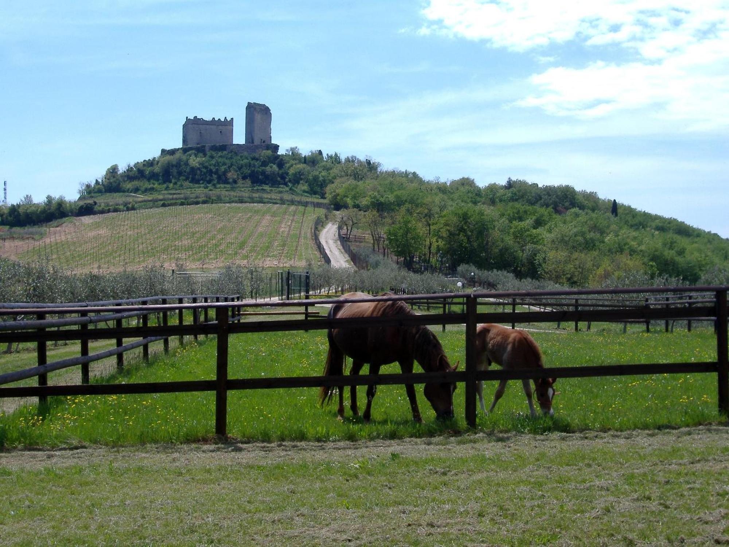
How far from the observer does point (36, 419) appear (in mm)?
7332

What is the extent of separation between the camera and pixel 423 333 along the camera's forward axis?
24.7 feet

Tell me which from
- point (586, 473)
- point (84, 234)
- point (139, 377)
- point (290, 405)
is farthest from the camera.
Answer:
point (84, 234)

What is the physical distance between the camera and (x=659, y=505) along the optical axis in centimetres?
406

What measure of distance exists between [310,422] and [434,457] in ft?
6.94

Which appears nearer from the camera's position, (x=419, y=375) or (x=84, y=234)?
(x=419, y=375)

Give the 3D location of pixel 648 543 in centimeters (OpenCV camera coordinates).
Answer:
(161, 152, 354)

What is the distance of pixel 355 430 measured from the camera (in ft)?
21.6

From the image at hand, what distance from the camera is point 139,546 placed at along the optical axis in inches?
144

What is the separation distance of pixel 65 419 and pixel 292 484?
3.88 meters

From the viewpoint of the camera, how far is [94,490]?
4750 millimetres

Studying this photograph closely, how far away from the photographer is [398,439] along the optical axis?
6449mm

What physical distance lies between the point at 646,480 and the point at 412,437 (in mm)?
2492

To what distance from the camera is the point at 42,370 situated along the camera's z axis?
7.35 metres

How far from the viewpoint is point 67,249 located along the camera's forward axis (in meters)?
69.6

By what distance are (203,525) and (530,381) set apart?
6.57 m

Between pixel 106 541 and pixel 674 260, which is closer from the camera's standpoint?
pixel 106 541

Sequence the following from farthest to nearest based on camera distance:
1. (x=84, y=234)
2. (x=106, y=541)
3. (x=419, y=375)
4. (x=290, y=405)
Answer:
(x=84, y=234), (x=290, y=405), (x=419, y=375), (x=106, y=541)

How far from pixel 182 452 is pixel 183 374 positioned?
219 inches

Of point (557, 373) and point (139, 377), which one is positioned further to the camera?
point (139, 377)

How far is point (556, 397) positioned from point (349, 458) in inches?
176

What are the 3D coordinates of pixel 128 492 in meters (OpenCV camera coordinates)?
(-1.76, 1.63, 4.68)

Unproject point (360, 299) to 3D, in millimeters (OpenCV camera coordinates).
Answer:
(-40, 276, 6547)
